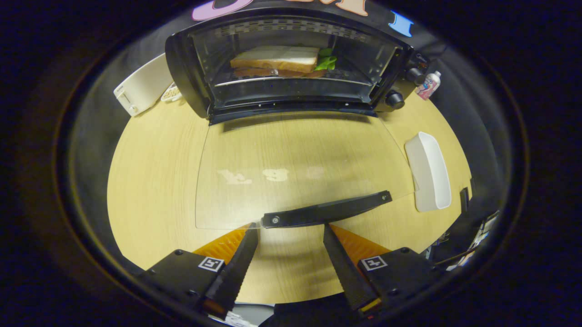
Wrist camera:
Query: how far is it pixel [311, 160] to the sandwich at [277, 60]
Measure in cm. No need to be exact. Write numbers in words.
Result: Fifteen centimetres
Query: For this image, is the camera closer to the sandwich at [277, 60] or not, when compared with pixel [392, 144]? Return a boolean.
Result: True
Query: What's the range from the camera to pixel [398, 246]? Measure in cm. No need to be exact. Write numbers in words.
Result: Fourteen centimetres
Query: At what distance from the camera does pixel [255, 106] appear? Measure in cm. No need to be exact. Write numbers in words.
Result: Nineteen centimetres
